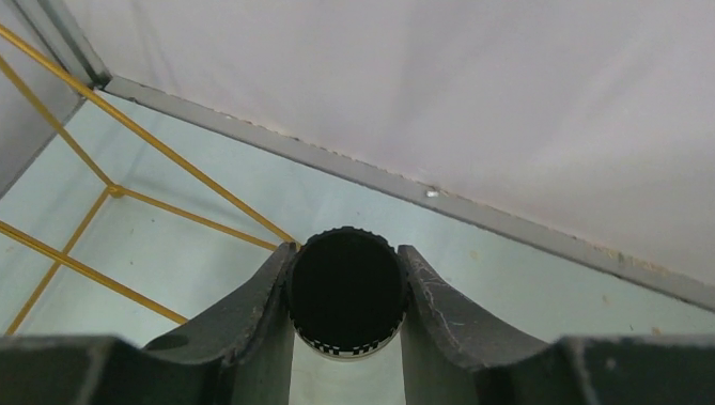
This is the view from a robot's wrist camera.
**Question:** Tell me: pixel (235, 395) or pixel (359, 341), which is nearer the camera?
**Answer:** pixel (235, 395)

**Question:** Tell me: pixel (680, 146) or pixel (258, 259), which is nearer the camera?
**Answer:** pixel (680, 146)

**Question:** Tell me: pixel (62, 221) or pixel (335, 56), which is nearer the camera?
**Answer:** pixel (335, 56)

